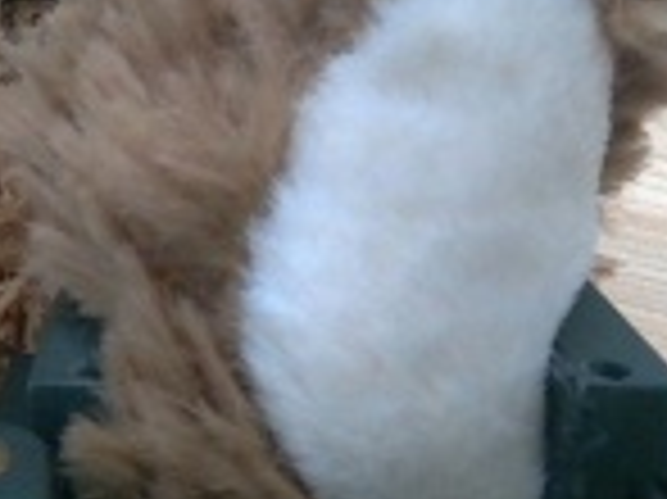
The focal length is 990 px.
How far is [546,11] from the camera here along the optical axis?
79mm

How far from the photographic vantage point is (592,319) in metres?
0.085

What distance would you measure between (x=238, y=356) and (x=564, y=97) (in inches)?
1.30

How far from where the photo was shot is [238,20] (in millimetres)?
81

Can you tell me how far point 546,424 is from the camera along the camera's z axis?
3.18 inches

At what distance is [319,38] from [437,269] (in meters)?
0.021

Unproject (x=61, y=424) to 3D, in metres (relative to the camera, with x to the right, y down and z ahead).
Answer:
(-0.022, 0.014, 0.077)

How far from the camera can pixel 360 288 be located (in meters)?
0.078

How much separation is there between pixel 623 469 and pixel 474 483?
0.44 inches

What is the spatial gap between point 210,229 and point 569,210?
1.14 inches

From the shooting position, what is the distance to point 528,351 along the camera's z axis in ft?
0.263

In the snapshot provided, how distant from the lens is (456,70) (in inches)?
3.05

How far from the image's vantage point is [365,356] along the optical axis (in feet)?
0.252

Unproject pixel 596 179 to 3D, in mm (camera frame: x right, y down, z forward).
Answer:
(22, -6, 85)

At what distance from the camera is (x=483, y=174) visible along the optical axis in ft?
0.273

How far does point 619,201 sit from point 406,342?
17.6 cm

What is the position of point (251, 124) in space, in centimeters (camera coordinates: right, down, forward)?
(-0.7, -1.0, 7.9)

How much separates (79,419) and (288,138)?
0.028 m
